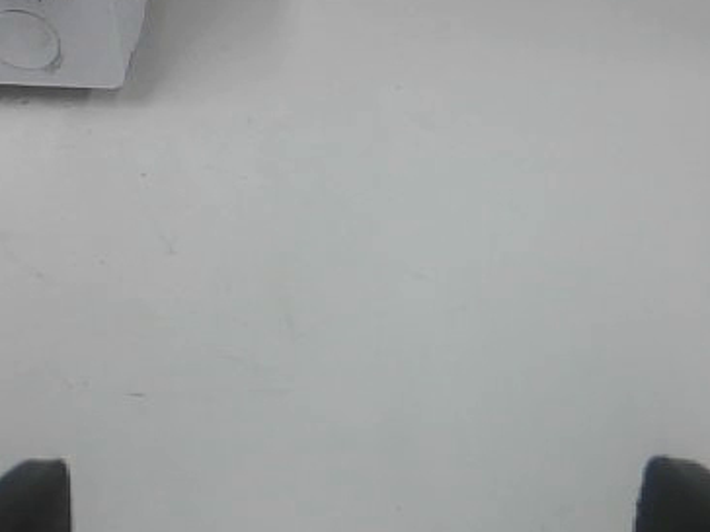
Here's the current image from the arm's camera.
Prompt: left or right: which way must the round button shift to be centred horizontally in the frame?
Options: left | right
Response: right

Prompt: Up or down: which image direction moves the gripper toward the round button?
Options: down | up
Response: up

